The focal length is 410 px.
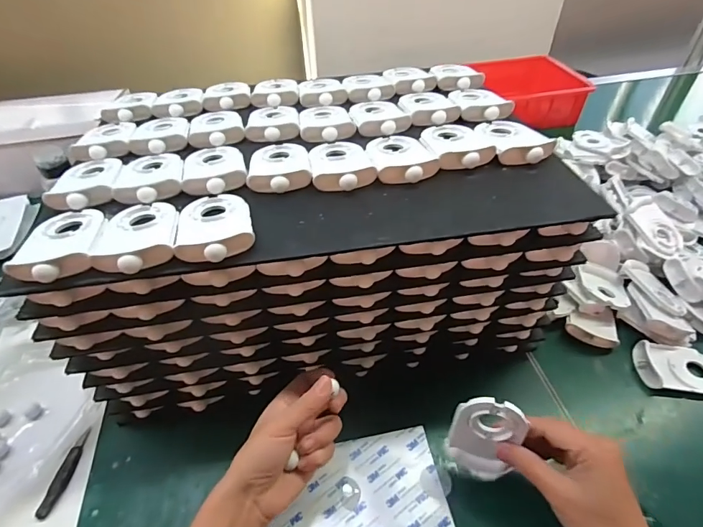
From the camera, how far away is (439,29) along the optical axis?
1.305 m

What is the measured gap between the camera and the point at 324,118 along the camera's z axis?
1.515 ft

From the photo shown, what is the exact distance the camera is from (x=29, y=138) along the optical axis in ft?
2.281

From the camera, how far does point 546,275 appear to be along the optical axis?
0.402 metres

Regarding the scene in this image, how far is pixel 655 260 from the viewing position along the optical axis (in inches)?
22.09

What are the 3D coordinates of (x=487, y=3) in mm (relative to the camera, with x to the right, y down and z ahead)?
(413, -792, 1255)

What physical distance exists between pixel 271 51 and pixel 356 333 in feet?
4.889

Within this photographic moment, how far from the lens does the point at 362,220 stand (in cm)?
34.7

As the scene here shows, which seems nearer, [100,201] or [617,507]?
[617,507]

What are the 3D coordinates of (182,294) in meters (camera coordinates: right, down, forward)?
(-0.139, 0.025, 0.331)

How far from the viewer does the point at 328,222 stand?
0.347 metres

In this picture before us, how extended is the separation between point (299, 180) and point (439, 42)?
47.16 inches

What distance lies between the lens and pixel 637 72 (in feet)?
4.120

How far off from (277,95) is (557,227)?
347 millimetres

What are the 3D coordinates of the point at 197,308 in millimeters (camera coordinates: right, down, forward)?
(-135, 39, 354)

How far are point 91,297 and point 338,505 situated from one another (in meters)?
0.286

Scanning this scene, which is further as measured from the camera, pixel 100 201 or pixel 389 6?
pixel 389 6

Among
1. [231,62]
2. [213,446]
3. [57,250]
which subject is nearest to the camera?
[57,250]

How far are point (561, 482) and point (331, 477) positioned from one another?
0.669 ft

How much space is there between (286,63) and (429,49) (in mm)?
576

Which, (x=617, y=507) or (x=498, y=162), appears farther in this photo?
(x=498, y=162)

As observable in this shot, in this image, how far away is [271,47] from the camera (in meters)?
1.565

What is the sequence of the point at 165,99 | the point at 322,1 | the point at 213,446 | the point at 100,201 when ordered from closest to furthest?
the point at 100,201
the point at 213,446
the point at 165,99
the point at 322,1
